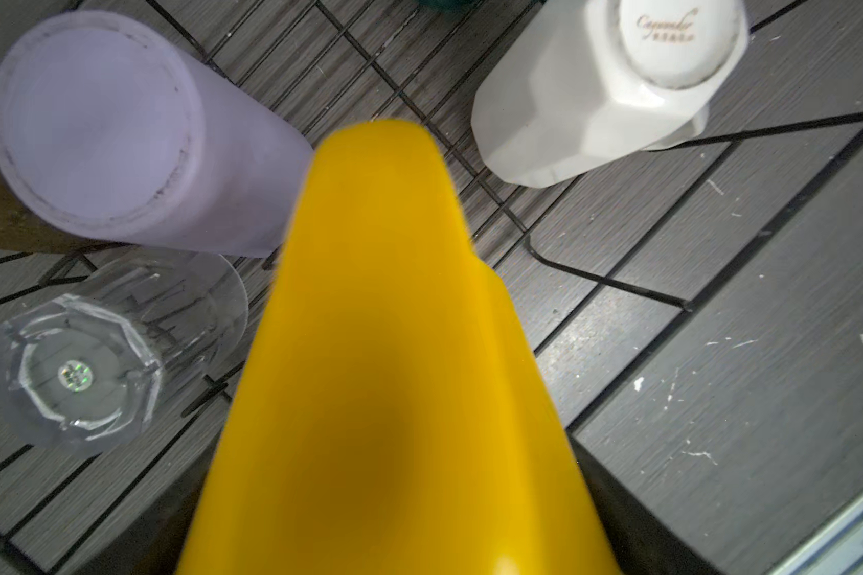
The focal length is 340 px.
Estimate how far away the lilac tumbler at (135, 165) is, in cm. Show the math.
Physical size ≈ 5.6 cm
Edges: (109, 239), (177, 49)
Size in pixels = sqrt((177 - 109)^2 + (239 - 49)^2) = 202 px
Depth = focal length * physical size / size in pixels = 340 * 5.6 / 202 = 9.4 cm
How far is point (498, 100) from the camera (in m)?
0.18
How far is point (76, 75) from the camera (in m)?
0.10
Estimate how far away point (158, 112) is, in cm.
9.7
